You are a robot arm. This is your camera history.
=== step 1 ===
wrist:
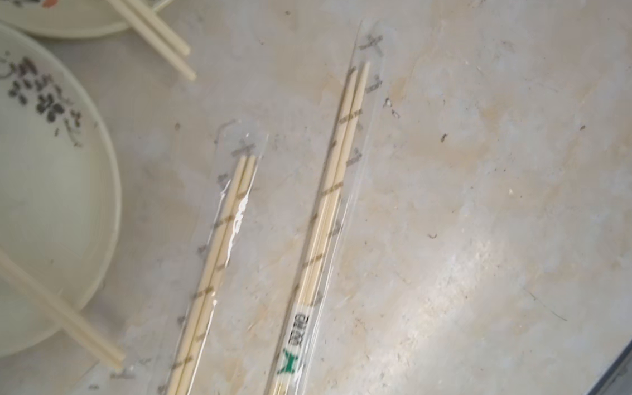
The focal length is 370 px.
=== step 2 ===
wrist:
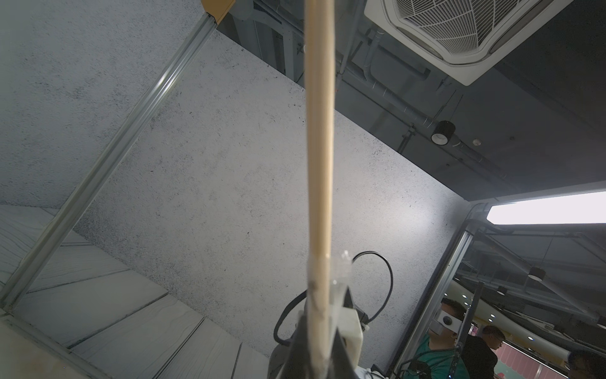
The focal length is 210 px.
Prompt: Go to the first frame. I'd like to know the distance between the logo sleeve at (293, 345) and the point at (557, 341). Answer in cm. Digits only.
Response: 16.1

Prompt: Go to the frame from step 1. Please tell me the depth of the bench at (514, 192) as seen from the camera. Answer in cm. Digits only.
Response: 22.3

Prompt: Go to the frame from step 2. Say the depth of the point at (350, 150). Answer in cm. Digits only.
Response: 68.0

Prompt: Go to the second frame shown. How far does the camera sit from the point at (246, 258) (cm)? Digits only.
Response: 64.1

